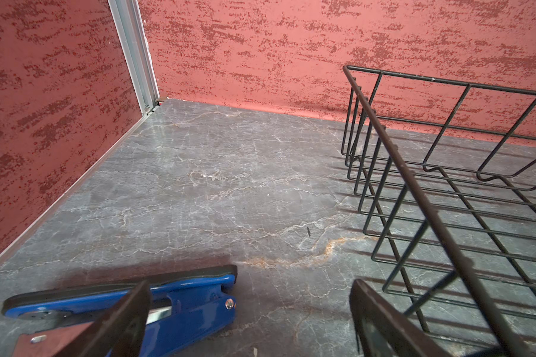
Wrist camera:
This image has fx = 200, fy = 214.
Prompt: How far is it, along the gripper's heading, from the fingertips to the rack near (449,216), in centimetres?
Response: 13.8 centimetres

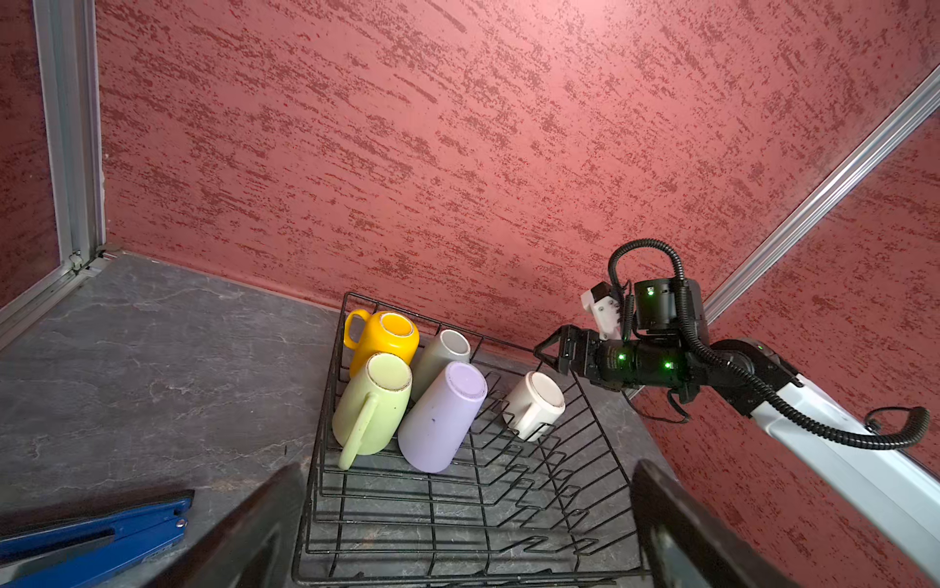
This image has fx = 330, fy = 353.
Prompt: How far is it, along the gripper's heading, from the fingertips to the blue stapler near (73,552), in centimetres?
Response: 8.5 centimetres

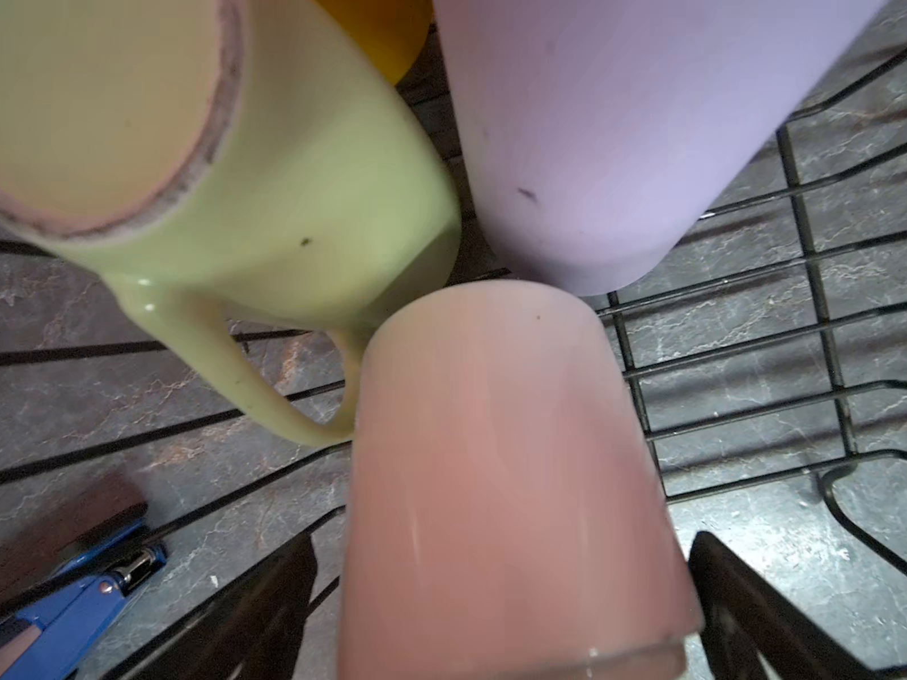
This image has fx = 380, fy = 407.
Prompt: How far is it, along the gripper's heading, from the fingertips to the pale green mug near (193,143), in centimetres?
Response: 0.5 centimetres

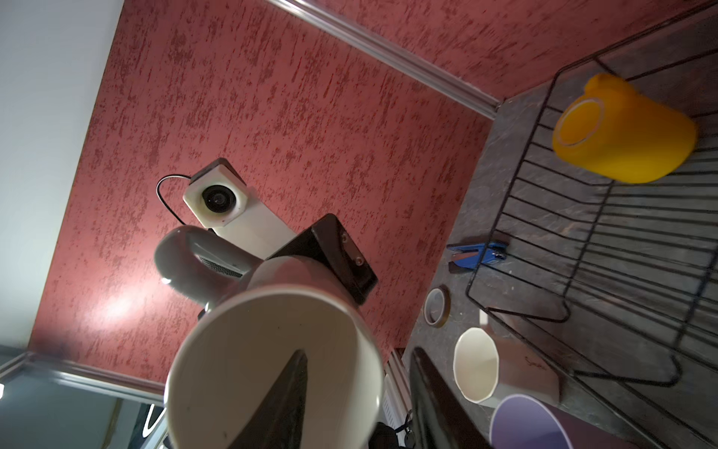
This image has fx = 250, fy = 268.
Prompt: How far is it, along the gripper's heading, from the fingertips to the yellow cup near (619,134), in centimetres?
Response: 20.6 centimetres

